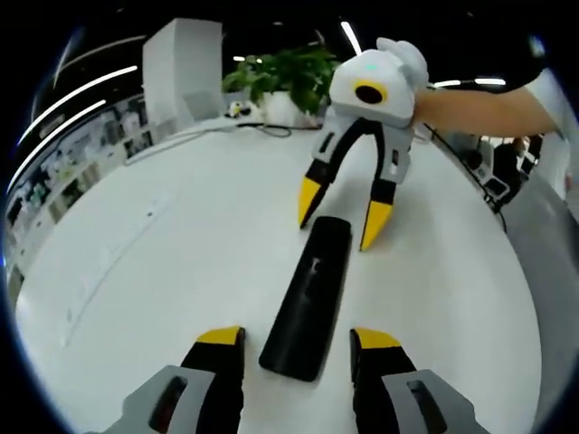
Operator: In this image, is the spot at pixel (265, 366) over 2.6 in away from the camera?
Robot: yes
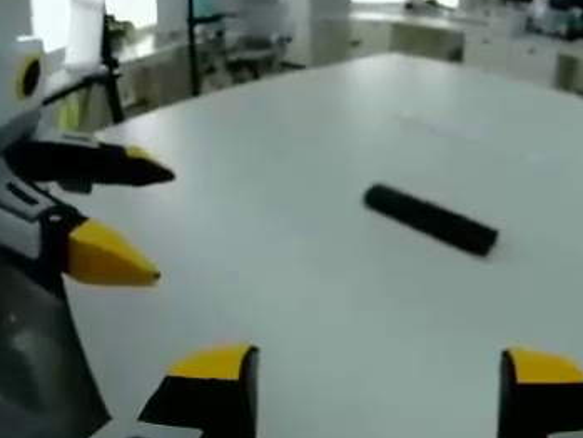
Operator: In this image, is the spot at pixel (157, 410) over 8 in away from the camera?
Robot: no
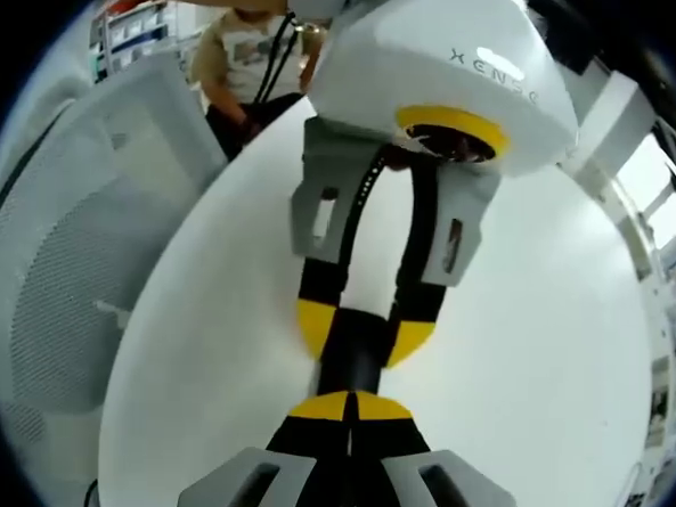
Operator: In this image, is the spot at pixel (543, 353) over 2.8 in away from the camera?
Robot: yes
